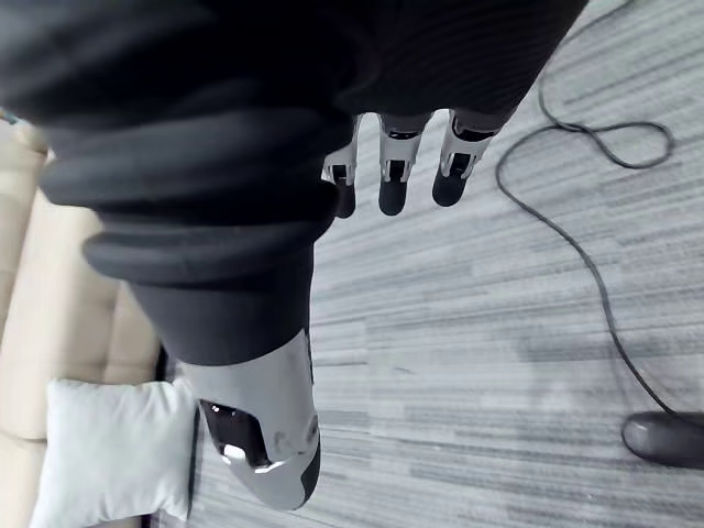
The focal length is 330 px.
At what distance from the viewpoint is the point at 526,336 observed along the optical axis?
0.567 m

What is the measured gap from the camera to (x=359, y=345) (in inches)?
30.08

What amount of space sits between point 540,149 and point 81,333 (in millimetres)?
1322

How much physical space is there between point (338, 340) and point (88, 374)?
2.677 ft

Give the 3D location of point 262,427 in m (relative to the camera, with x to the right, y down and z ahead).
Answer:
(-0.020, 0.036, 0.080)

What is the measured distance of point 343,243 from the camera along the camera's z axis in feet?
2.872

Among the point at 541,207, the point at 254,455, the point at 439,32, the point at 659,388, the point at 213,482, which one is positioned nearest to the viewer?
the point at 439,32

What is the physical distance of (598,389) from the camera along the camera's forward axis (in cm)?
49.7

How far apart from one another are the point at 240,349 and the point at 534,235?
64.5 centimetres

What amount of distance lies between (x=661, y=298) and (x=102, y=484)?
127.1 cm

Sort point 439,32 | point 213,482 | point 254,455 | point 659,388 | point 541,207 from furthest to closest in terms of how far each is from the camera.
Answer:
1. point 213,482
2. point 541,207
3. point 659,388
4. point 254,455
5. point 439,32

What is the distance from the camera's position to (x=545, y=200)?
0.598 meters

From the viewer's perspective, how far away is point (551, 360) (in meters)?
0.538

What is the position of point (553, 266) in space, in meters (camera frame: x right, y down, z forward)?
(0.358, -0.017, 0.566)

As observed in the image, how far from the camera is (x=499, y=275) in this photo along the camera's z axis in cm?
61.4

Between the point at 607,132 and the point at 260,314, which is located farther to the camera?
the point at 607,132

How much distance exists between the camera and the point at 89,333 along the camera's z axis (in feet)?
3.436

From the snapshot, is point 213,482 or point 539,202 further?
point 213,482

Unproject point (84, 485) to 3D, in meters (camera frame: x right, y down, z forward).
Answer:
(-0.671, 0.540, 0.846)

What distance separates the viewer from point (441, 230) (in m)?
0.707

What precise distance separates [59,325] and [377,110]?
130.4cm

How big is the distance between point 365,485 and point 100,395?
82.2 centimetres

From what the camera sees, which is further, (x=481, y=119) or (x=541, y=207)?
(x=541, y=207)
